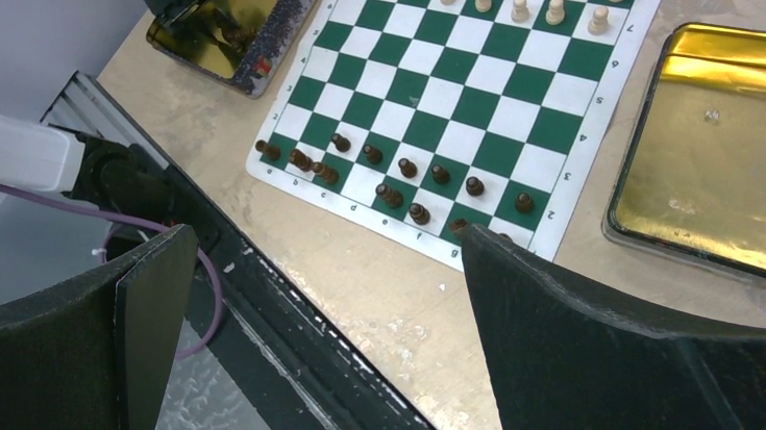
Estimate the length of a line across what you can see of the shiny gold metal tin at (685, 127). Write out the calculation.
Actual span ≈ 17.7 cm
Edge pixels: (685, 25), (685, 259)
Span in pixels = 259 - 25 = 234 px
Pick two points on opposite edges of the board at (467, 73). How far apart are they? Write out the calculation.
Actual span ≈ 33.5 cm
Edge pixels: (317, 11), (605, 131)
Span in pixels = √((605 - 317)² + (131 - 11)²) = 312 px
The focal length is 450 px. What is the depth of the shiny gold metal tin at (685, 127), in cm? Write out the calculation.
Depth = focal length × actual span / span in pixels = 450 × 17.7 / 234 = 34.0 cm
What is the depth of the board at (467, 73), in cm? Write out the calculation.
Depth = focal length × actual span / span in pixels = 450 × 33.5 / 312 = 48.3 cm
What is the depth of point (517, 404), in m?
0.106
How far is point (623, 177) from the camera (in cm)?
33.1
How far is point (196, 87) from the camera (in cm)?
59.0
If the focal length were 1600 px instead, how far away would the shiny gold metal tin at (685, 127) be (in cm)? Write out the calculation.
Depth = focal length × actual span / span in pixels = 1600 × 17.7 / 234 = 121.0 cm
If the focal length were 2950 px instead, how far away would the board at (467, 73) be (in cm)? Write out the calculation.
Depth = focal length × actual span / span in pixels = 2950 × 33.5 / 312 = 316.7 cm
